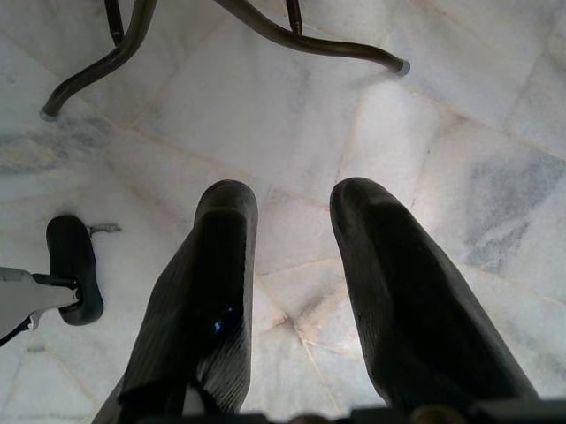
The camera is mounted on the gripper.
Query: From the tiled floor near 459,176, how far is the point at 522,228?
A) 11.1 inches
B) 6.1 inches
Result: B
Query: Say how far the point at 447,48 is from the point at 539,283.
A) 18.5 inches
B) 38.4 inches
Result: A
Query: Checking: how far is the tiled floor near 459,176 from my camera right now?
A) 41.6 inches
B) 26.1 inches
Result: B
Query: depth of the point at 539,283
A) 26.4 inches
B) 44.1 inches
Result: A
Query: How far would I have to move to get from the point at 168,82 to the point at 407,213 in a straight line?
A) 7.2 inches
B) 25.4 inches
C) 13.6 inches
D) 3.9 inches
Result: B
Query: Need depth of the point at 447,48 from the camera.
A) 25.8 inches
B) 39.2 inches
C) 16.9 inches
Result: A
